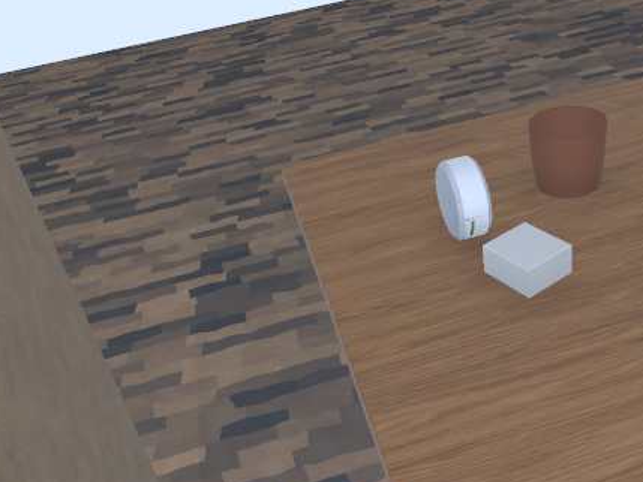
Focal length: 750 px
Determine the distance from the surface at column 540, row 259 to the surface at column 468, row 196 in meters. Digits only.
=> 0.100
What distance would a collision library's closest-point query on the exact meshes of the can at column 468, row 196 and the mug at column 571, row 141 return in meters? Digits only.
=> 0.083
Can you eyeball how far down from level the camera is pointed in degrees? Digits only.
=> 31
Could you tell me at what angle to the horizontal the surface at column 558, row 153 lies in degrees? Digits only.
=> 88
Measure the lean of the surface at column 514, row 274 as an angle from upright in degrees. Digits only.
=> 0
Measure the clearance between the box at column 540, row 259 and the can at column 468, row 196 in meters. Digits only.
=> 0.026
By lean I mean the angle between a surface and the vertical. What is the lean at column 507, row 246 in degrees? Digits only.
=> 90
